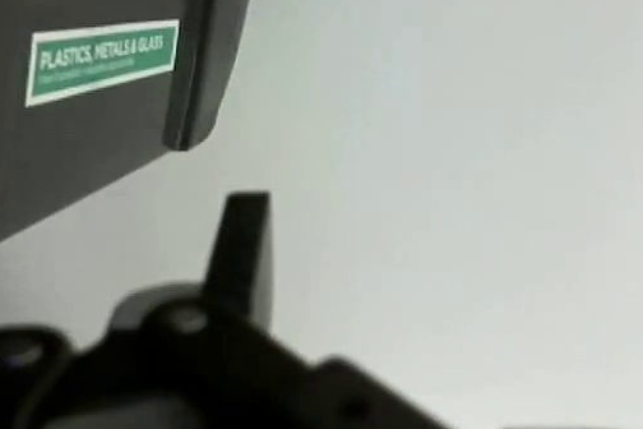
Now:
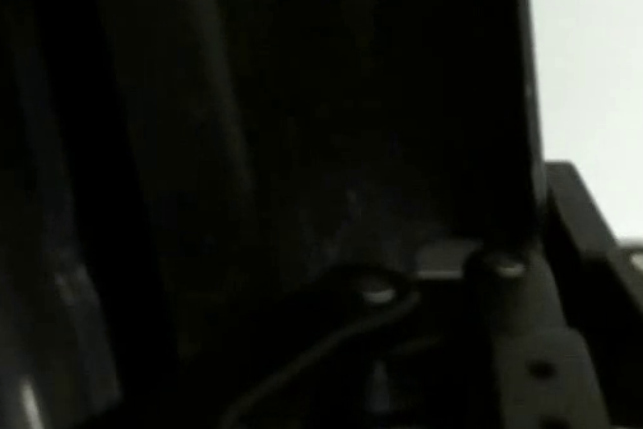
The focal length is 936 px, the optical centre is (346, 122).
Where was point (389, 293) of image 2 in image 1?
on the gripper
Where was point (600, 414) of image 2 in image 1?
on the gripper
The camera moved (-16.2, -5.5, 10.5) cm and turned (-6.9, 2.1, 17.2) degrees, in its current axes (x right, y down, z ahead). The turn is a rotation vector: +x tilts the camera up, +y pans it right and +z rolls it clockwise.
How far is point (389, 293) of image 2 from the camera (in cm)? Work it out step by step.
In image 1: it moves with the camera, so can't triangulate
Depth by eye ≈ 12.0 cm
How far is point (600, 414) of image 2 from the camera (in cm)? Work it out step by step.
In image 1: it moves with the camera, so can't triangulate
Depth by eye ≈ 9.1 cm
